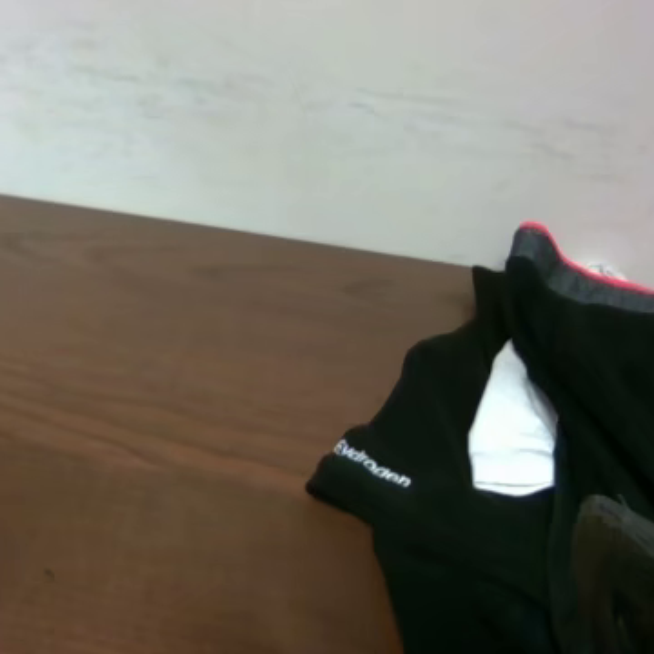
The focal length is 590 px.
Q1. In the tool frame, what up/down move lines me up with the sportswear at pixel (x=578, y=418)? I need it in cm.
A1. down: 12.3

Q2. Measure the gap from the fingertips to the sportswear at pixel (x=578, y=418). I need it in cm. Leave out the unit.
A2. 30.8

